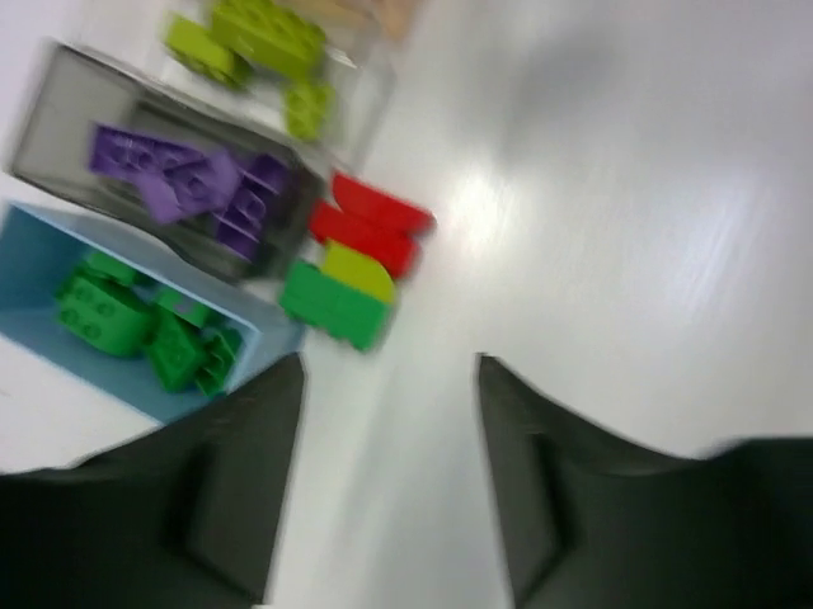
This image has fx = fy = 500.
Which way the blue open-top plastic bin at (259, 344) moves to reach the dark grey translucent bin at (51, 140), left or right in the image: left.
The way the blue open-top plastic bin at (259, 344) must go, vertically in the frame, to land at the dark grey translucent bin at (51, 140) is up.
